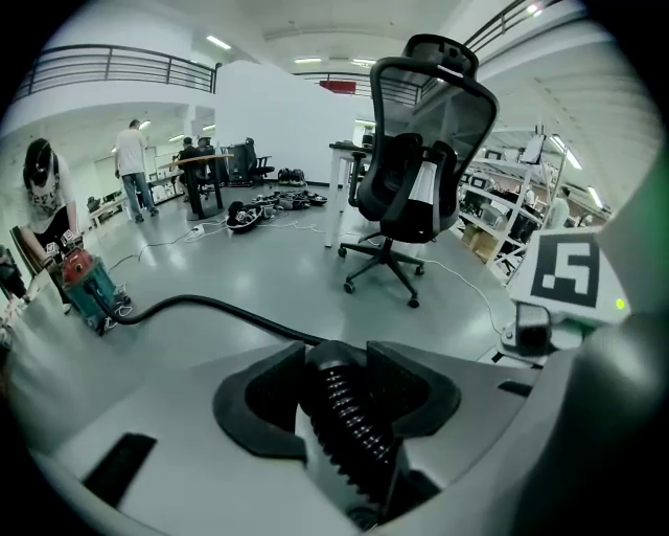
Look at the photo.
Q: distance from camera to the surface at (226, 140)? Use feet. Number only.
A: 10.4
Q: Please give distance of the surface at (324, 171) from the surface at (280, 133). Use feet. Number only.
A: 4.9
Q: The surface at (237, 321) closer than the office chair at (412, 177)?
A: No
